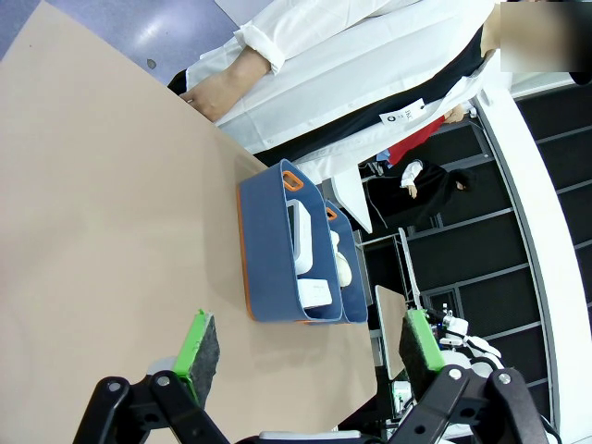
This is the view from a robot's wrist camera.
How much farther from the camera is the point at 583,247 than the point at 344,199? Answer: 83.1 in, approximately.
Find the real distance, not the image one, between the clock seen at 302,239 and the point at 5,246. Answer: Around 17.7 in, point to point.
Please determine how far apart the point at 345,202 and the point at 565,173 are. Answer: ~178.1 in
Any idea how far the point at 583,247 is from the point at 267,79? Answer: Close to 200.9 in.
Looking at this photo, is the point at 5,246 or the clock seen at 302,239 farther from where the picture was taken? Answer: The clock seen at 302,239 is more distant.
